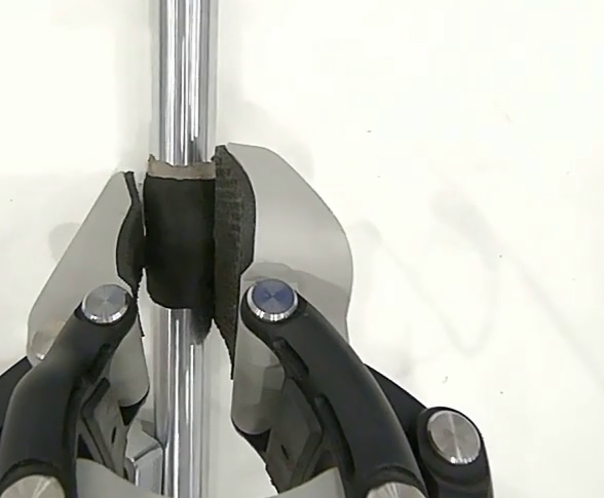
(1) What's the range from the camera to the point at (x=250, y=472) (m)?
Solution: 0.157 metres
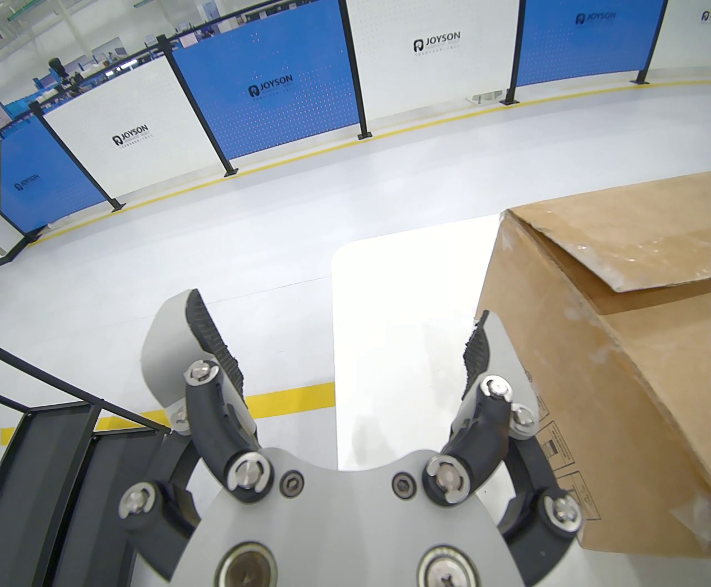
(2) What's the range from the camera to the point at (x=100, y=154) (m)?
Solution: 2.350 metres
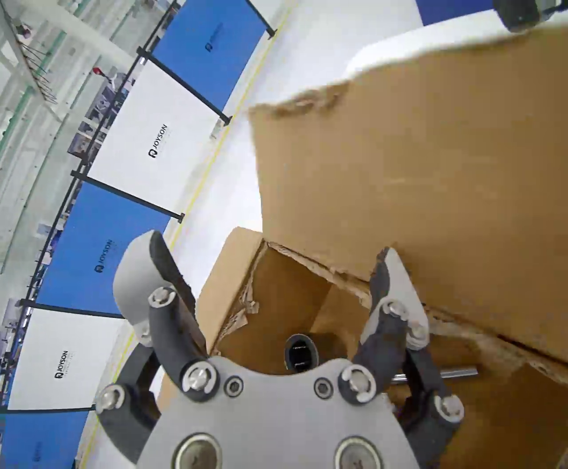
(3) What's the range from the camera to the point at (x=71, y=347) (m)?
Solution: 2.236 metres
